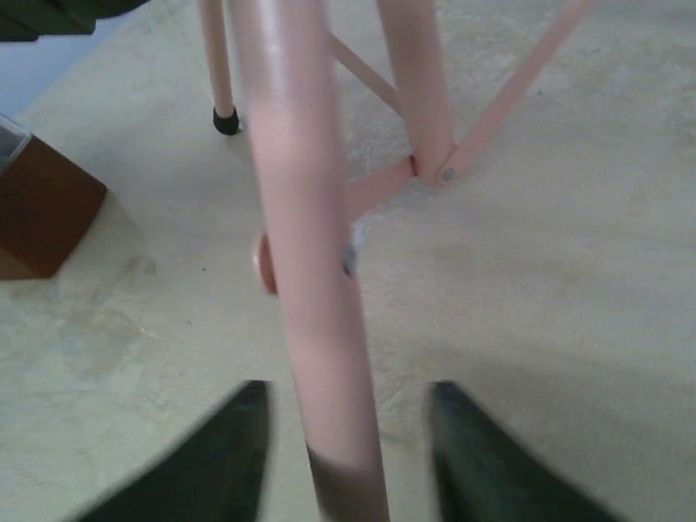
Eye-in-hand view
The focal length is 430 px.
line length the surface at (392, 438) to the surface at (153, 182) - 10.9 in
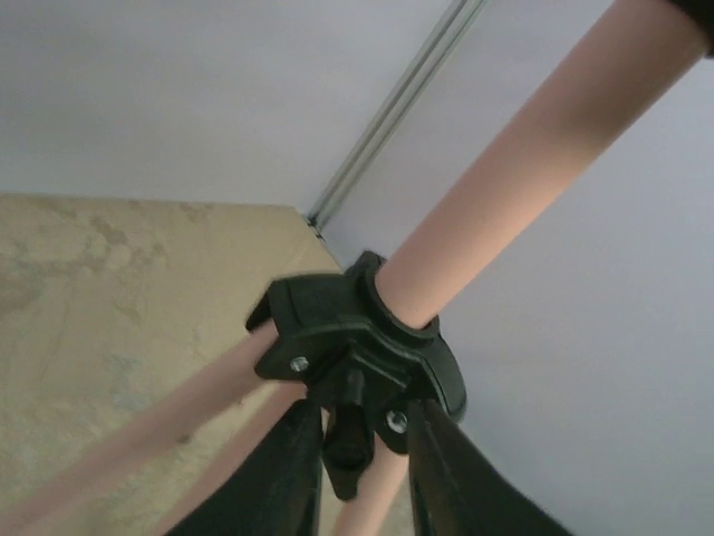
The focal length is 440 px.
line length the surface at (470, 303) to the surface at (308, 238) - 11.0 in
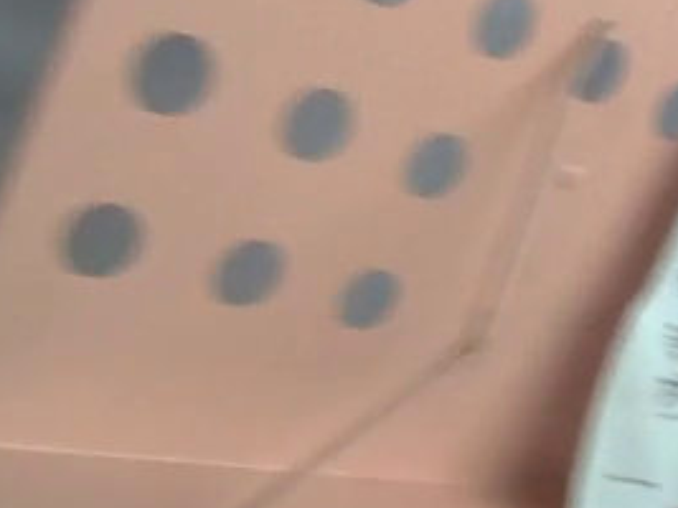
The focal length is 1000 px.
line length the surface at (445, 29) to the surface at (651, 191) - 4.3 in
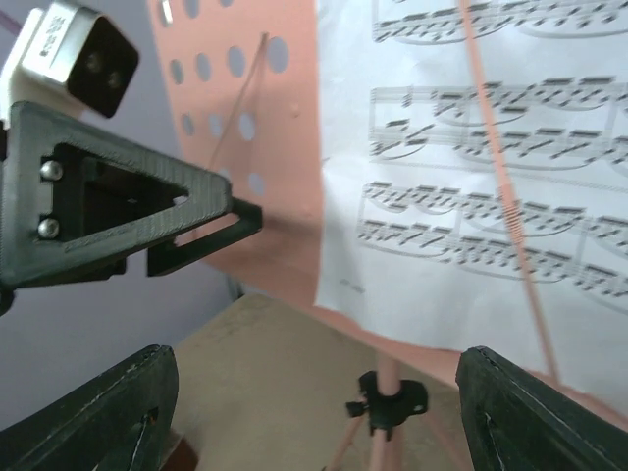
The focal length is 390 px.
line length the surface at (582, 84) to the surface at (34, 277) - 7.8 in
